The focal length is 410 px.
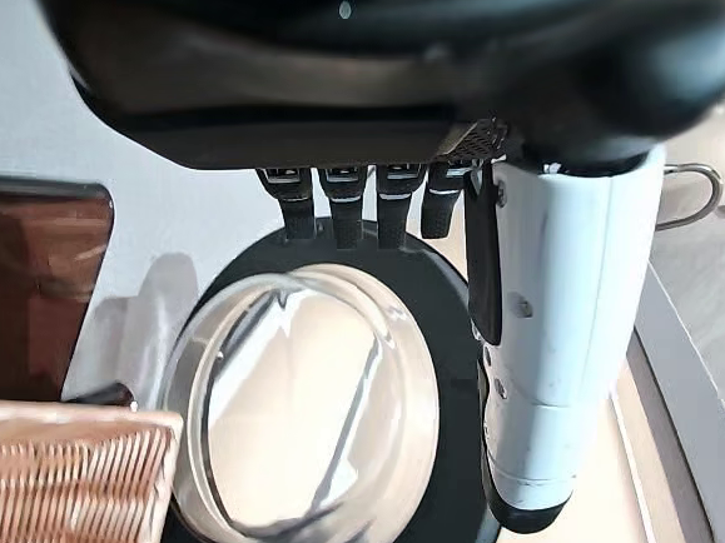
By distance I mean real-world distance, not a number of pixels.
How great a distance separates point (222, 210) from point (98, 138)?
0.24m

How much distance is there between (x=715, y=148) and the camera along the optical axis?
3.934 ft

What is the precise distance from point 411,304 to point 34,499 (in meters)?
0.31

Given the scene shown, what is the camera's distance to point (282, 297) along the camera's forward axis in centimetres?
36.9

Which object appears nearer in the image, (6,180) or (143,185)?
(6,180)

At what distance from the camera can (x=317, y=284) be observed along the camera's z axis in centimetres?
36.8

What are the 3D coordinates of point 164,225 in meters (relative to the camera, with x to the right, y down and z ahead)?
(-0.352, -0.081, 0.724)

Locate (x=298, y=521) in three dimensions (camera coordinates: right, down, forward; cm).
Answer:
(-4.8, 19.0, 30.7)

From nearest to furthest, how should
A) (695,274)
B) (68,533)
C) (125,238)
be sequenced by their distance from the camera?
(68,533) < (125,238) < (695,274)

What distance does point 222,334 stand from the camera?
0.40 metres

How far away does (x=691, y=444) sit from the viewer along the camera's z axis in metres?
0.31

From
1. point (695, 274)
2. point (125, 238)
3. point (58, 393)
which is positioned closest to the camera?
point (58, 393)

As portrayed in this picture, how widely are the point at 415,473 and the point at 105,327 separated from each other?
1.770 ft

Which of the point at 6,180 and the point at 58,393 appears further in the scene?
the point at 58,393

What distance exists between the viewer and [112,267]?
639 millimetres

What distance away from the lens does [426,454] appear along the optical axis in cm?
30.1

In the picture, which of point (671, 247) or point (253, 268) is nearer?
point (253, 268)

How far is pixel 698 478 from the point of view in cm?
28.9

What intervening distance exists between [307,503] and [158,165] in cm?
64.6

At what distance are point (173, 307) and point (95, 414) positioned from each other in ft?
1.50

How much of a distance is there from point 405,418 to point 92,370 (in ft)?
1.70

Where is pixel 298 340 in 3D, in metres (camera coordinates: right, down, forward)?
(-0.056, 0.061, 0.356)

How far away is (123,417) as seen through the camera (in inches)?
11.76
